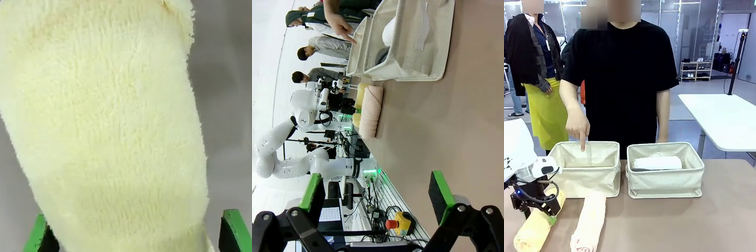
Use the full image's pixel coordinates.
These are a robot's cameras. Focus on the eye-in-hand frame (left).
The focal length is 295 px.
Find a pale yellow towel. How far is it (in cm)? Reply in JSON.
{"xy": [102, 140], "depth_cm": 9.1}
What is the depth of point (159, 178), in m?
0.10
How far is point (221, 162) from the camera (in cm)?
17.3
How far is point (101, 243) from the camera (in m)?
0.10
